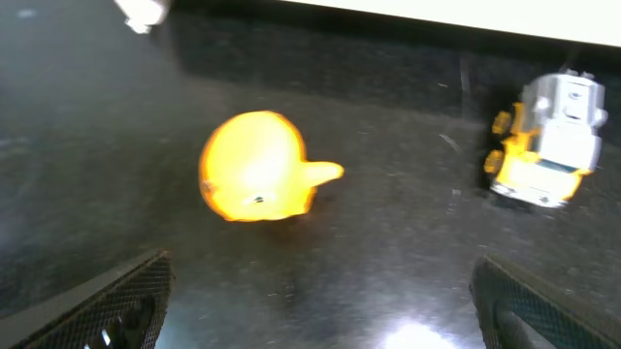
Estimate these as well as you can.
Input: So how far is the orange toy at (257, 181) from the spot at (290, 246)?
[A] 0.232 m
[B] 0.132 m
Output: B
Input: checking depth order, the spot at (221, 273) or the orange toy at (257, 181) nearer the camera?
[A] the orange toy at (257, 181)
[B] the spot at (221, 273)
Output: A
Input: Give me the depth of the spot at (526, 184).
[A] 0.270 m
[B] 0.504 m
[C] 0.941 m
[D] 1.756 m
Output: A
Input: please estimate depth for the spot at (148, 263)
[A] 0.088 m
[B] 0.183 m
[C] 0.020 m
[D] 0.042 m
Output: A
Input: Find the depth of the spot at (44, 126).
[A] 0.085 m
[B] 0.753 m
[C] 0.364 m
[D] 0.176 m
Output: C
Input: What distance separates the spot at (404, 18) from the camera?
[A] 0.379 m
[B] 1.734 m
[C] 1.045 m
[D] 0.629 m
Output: A
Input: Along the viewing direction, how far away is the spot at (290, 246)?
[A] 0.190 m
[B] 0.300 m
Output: B
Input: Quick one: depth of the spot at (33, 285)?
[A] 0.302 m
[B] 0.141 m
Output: A
